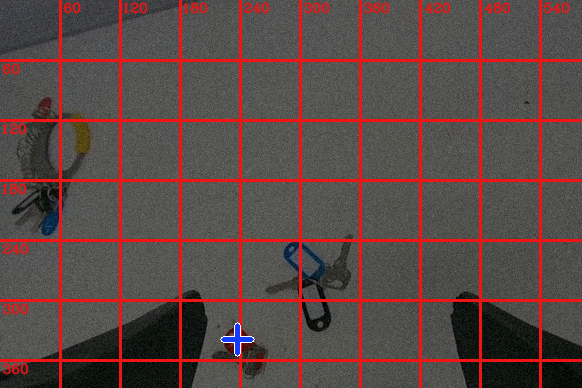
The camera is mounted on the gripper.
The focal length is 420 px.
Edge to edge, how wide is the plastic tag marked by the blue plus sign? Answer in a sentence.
The estimated width of the plastic tag marked by the blue plus sign is 2.3 centimetres.
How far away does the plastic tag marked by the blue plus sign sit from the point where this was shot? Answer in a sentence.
The plastic tag marked by the blue plus sign is at a depth of 37.5 centimetres.
